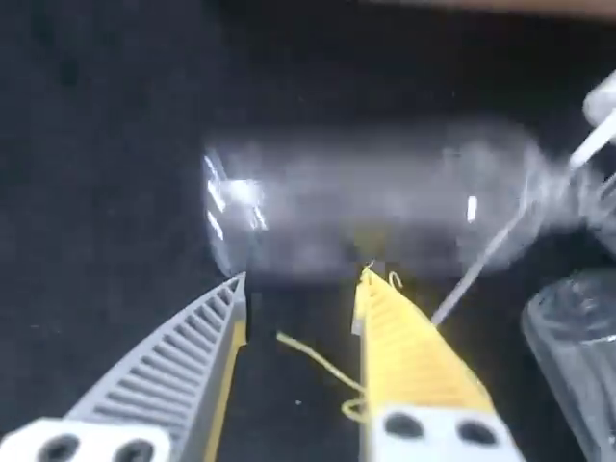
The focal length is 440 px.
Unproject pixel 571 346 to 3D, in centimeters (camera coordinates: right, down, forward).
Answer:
(8.8, 3.9, 14.1)

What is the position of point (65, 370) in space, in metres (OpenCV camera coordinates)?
(-0.093, 0.059, 0.177)

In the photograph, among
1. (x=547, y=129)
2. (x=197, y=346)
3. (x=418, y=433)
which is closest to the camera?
(x=418, y=433)

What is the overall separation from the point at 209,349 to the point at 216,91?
0.092 metres

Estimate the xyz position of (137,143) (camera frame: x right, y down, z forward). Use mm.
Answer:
(-57, -29, 158)

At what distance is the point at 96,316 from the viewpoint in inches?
6.77

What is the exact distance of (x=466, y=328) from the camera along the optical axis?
0.537ft

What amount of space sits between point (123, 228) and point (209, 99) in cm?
5.8

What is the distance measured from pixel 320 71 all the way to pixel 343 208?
0.048 meters

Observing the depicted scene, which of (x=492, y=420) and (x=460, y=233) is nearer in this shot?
(x=492, y=420)

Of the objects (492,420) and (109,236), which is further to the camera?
(109,236)

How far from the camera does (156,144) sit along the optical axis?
0.157 metres

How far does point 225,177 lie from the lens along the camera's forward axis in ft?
0.519

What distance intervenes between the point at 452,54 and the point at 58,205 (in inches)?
5.91

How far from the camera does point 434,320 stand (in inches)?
6.47

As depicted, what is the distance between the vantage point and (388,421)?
0.077 meters

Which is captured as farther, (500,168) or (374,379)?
(500,168)

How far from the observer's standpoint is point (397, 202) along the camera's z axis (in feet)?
0.512

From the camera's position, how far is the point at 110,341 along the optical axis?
17.4 centimetres

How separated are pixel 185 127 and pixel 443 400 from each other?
0.393 feet

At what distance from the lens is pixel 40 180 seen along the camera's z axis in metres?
0.163

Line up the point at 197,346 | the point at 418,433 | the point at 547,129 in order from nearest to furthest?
1. the point at 418,433
2. the point at 197,346
3. the point at 547,129

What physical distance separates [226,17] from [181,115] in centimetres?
3.6
